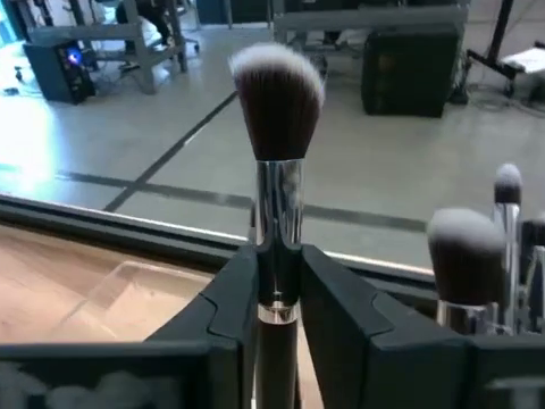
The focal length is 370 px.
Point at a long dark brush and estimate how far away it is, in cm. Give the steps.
Pixel: (277, 78)
Edges: (243, 111), (323, 89)
Size in pixels = √((323 - 243)² + (111 - 89)²) = 83 px
Real size ≈ 2.0 cm
Depth = focal length · real size / size in pixels = 370 · 2.0 / 83 = 8.9 cm
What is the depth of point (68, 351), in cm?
3.5
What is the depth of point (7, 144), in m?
2.555
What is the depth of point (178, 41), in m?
3.378
